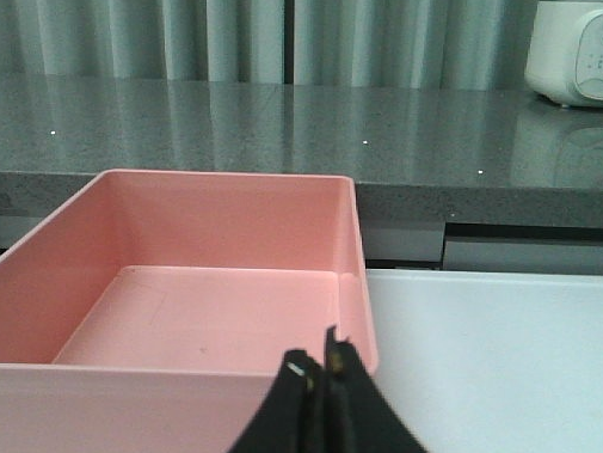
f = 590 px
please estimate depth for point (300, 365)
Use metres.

0.103

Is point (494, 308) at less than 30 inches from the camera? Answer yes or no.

yes

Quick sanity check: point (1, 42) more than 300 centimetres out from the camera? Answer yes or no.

no

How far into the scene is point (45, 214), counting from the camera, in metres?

0.598

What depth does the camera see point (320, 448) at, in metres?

0.093

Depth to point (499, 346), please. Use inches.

19.1

